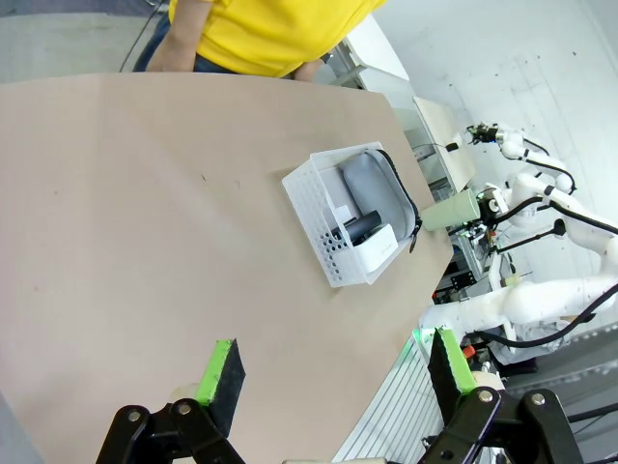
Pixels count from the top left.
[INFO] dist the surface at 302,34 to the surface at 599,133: 3.101 m
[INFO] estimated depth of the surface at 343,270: 0.540 m
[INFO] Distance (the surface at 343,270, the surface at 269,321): 0.152 m
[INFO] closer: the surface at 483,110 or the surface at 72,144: the surface at 72,144
